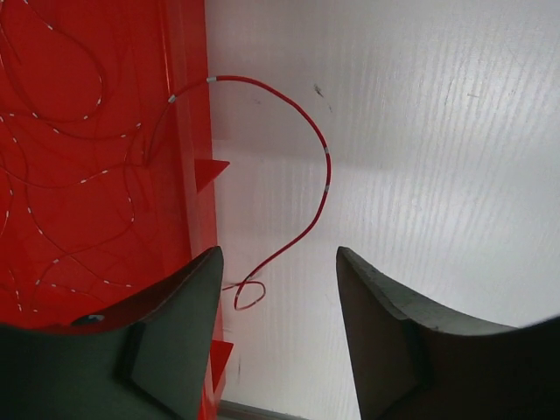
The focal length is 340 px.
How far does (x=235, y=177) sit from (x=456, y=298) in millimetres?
156

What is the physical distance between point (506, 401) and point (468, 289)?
0.619 ft

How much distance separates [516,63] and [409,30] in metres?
0.051

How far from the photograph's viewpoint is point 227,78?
0.601ft

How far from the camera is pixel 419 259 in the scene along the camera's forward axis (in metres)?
0.207

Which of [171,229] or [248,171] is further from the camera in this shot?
[248,171]

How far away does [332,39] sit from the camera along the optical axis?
0.166m

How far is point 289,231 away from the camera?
0.712 ft

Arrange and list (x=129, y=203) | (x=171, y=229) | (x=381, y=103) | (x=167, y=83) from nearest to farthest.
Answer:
(x=167, y=83)
(x=171, y=229)
(x=381, y=103)
(x=129, y=203)

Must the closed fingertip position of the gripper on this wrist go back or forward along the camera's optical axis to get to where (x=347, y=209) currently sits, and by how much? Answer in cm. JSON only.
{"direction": "forward", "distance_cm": 5.3}

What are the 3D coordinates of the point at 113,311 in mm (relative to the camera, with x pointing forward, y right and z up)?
(81, -40, -23)

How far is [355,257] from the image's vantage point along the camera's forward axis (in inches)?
5.05

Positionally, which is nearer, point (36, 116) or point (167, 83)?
point (167, 83)

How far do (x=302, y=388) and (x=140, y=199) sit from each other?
195 mm

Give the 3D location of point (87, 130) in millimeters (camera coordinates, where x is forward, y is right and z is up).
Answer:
(211, -120, 52)

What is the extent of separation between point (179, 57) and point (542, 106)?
6.44 inches

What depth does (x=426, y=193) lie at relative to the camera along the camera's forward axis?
0.189m

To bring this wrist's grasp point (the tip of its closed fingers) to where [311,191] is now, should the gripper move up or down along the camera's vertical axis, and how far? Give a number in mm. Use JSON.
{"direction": "up", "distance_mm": 31}

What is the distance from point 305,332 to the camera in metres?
0.252

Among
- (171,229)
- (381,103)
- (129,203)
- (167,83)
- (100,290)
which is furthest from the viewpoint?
(100,290)

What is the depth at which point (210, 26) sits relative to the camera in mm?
174

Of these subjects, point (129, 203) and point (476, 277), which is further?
point (129, 203)

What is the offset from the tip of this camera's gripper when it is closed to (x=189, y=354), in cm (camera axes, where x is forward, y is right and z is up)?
(-5.1, -2.5, -2.3)

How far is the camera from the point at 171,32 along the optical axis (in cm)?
11.5

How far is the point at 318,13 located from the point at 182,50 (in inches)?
2.94

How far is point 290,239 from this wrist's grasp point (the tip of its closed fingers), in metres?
0.070

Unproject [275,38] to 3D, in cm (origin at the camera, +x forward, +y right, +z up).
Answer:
(17.1, -0.3, 8.9)
